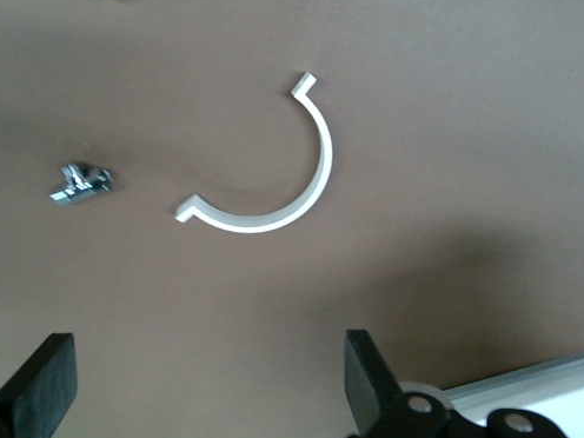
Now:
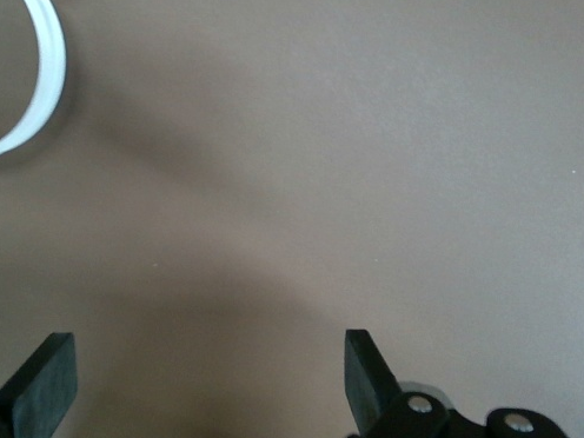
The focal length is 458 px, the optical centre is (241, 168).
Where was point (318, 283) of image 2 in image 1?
[538, 218]
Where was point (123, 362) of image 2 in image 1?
[409, 318]
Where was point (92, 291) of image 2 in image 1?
[378, 278]
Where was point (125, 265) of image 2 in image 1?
[397, 252]
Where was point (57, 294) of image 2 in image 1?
[354, 288]
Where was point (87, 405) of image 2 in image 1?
[390, 356]
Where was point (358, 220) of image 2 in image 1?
[558, 165]
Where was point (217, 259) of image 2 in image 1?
[461, 227]
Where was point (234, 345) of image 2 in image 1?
[487, 281]
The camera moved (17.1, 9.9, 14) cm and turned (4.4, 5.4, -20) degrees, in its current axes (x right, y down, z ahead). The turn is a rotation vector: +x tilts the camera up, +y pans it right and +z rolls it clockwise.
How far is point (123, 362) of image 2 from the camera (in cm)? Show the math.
In image 1: (409, 318)
Lens distortion: small
With the camera's turn undone = (409, 318) rotated by (-4.4, -5.4, 20) degrees = (300, 395)
Parallax in x = 300 - 123 = 177 px
Pixels from centre = 300 - 241 = 59 px
Depth = (focal length · move right - pixels from centre · move ahead) / parallax = (458 · 17.1 - 59 · 14) / 177 = (7831.8 - 826) / 177 = 7005.8 / 177 = 39.6 cm
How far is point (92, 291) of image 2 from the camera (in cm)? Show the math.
In image 1: (378, 278)
Lens distortion: small
With the camera's turn undone = (378, 278) rotated by (-4.4, -5.4, 20) degrees = (284, 346)
Parallax in x = 284 - 92 = 192 px
Pixels from centre = 284 - 241 = 43 px
Depth = (focal length · move right - pixels from centre · move ahead) / parallax = (458 · 17.1 - 43 · 14) / 192 = (7831.8 - 602) / 192 = 7229.8 / 192 = 37.7 cm
